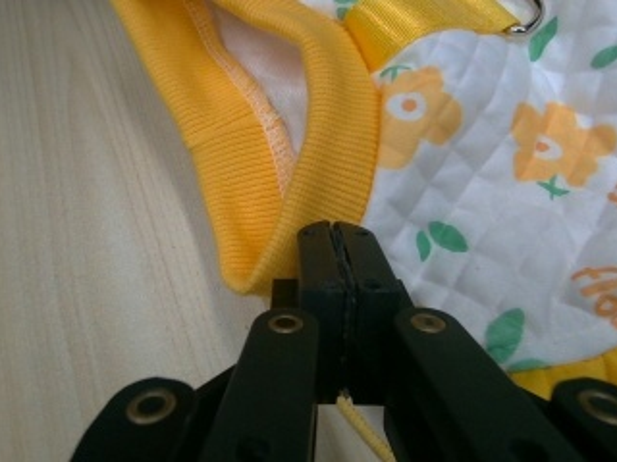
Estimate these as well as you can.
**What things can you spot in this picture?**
I can see a quilted floral fabric item with ribbed trim, a webbing strap with a metal ring, a black gripper, a piece of cord and a pale wood-grain surface.

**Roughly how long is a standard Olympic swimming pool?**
50 metres

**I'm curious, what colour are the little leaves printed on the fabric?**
The printed leaves are green.

**Give me the direct distance from the spot at pixel (535, 372) to the yellow webbing strap at (413, 25). Give it in meters. Roughly is fine.**
0.11

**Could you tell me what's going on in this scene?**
A black gripper with its jaws close together is at the edge of a white quilted fabric item printed with flowers. The fabric has yellow ribbed trim and a strap, and it lies on a light surface with a wood-like grain.

**The yellow webbing strap at (413, 25) closer than 0.08 m to the lens?**
No.

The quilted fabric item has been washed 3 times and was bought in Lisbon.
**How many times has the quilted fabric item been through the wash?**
It has been washed 3 times.

